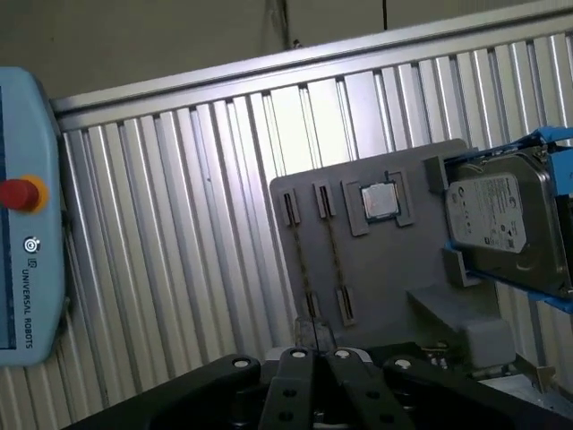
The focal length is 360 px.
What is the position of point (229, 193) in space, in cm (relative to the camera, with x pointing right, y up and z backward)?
(-6.1, 2.6, -37.5)

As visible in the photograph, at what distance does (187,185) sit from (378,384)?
32.2 centimetres

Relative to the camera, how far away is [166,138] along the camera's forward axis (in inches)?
14.73

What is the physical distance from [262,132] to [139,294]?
21.9 centimetres

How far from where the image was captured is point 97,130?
0.375 m

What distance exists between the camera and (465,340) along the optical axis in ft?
0.782

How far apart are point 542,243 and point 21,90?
0.457 metres

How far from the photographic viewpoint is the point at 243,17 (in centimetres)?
86.3

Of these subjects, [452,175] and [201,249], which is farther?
[201,249]

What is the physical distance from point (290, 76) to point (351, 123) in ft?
0.261

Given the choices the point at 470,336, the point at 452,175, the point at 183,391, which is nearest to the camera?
the point at 183,391

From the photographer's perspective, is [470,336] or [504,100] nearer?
[470,336]

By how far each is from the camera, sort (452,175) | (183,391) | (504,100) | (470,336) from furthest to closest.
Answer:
(504,100)
(452,175)
(470,336)
(183,391)

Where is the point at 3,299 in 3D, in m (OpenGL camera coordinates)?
(-0.285, -0.081, -0.352)

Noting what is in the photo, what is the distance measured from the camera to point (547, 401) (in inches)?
13.25

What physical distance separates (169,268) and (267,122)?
18.7 cm

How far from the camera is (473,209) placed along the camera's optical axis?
11.95 inches

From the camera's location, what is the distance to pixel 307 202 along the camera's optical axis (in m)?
0.364

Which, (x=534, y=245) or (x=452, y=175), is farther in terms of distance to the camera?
(x=452, y=175)

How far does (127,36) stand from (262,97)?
2.336 feet

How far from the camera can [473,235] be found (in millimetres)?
313

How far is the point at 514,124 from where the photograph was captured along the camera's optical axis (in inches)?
14.27

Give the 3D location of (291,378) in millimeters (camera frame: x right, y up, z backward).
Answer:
(1, -42, -94)
